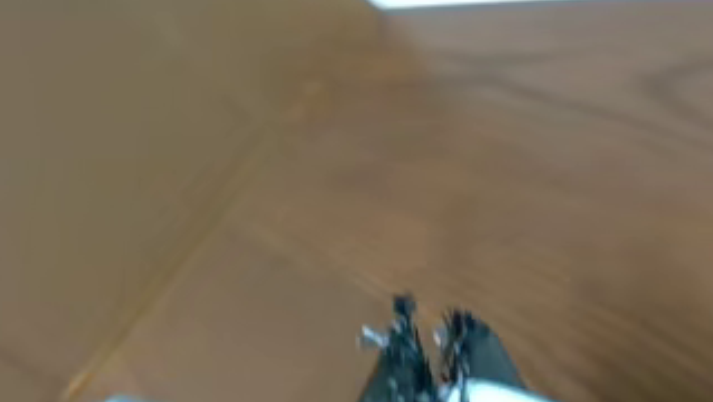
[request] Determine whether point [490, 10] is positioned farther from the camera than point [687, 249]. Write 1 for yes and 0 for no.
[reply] 1
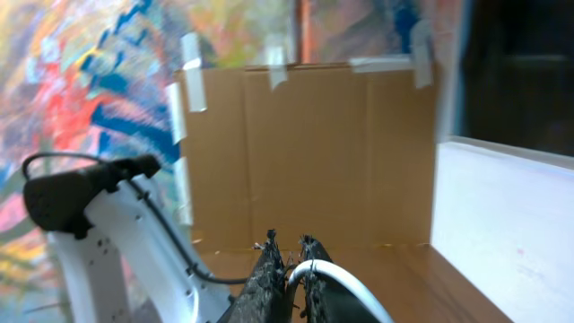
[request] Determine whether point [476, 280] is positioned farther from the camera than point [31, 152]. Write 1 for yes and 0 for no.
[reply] 0
